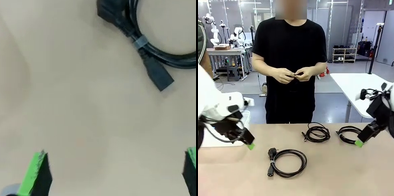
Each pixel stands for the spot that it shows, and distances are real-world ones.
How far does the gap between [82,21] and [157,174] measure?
0.234 metres

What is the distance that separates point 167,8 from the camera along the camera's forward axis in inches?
12.37

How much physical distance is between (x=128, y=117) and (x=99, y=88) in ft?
0.180

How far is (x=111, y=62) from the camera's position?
0.316 m

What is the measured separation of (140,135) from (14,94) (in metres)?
0.179

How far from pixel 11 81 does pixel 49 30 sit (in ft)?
0.282

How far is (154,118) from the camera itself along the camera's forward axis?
31.8cm

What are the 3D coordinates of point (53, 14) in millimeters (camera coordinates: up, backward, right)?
(112, -313, -61)

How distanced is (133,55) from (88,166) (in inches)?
6.35

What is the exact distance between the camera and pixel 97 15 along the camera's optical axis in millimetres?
314

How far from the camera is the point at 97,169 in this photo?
32.0 centimetres

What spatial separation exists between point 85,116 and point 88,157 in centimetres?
5.5

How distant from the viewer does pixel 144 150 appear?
12.59 inches

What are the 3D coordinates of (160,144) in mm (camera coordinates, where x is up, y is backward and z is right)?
(-65, -320, 84)

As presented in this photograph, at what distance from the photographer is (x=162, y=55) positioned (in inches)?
12.07

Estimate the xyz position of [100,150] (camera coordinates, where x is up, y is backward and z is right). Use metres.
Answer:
(-0.071, -0.319, 0.002)

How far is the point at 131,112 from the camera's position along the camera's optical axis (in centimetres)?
31.8

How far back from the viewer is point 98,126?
12.52 inches
